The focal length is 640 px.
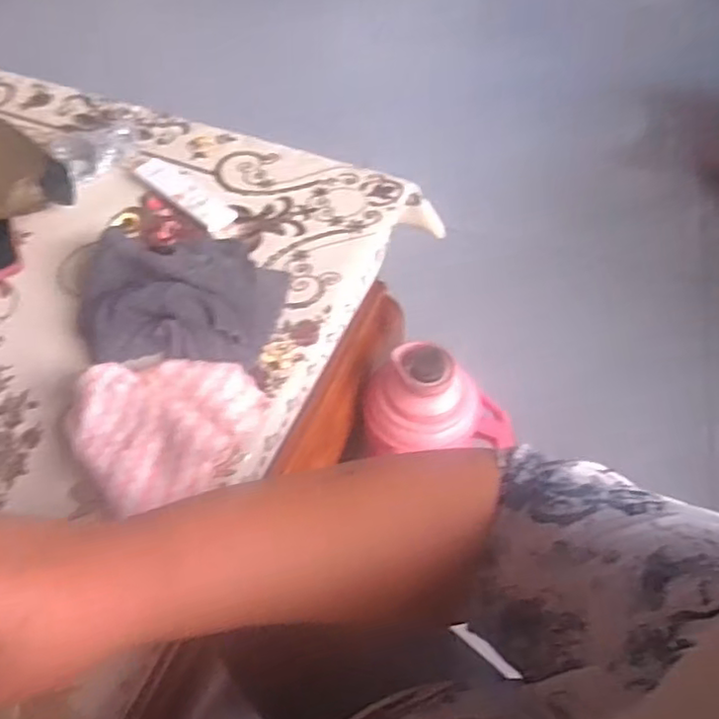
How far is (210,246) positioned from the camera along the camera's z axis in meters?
0.666

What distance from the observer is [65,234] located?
695mm

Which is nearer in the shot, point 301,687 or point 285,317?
point 301,687

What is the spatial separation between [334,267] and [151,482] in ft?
0.939

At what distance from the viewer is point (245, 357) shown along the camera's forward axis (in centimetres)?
59.3

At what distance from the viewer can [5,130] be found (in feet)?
2.264

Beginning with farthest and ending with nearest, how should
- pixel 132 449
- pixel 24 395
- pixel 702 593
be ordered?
pixel 24 395
pixel 132 449
pixel 702 593

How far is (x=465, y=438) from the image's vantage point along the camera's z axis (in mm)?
812

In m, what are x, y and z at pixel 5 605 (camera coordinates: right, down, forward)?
(-0.134, 0.093, 0.243)

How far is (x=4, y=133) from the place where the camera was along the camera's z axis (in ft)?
2.259

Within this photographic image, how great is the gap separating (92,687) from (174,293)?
1.062ft

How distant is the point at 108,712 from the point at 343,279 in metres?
0.420

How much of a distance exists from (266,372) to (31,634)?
1.165ft

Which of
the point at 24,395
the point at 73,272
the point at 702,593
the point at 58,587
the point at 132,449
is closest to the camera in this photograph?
the point at 702,593

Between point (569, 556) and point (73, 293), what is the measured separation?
55.1cm

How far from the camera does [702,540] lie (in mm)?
248

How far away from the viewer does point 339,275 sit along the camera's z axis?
2.156 feet

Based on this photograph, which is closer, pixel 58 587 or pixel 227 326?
pixel 58 587

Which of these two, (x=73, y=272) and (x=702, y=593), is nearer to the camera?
(x=702, y=593)

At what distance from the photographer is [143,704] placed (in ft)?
1.844

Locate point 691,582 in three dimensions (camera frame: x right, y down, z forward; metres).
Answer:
(0.119, 0.080, 0.230)

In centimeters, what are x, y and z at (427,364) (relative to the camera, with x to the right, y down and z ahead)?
(8.1, 0.7, 77.0)

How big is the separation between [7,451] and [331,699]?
0.346 m
